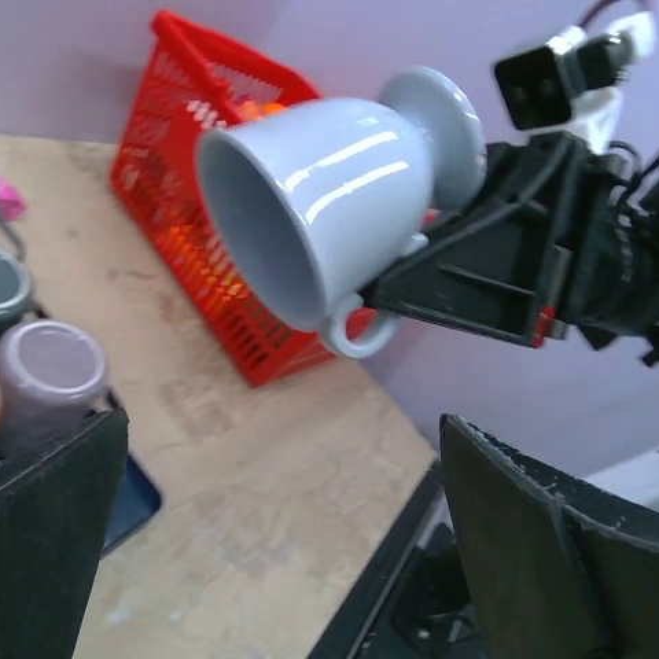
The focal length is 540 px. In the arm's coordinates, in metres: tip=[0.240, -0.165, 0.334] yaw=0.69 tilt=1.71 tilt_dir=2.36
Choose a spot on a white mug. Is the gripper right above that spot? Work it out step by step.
White mug: pixel (319, 191)
Going straight down, the gripper lands: below the image
Error right in the image ≈ -0.013 m
Error up in the image ≈ 0.065 m
Image right, in the arm's axes = (cos(yaw), sin(yaw)) = (cos(0.69), sin(0.69)) = (0.771, 0.637)
Image up, in the arm's axes = (-sin(yaw), cos(yaw)) = (-0.637, 0.771)
Move = error right × image right + error up × image up = -0.013 × (0.771, 0.637) + 0.065 × (-0.637, 0.771) = (-0.051, 0.042) m
New position = tip + move = (0.240, -0.165) + (-0.051, 0.042) = (0.189, -0.123) m
Length of the move = √((-0.051)² + 0.042²) = 0.066 m
Lined up (within 0.02 m)? 0.066 ≥ 0.02, so no
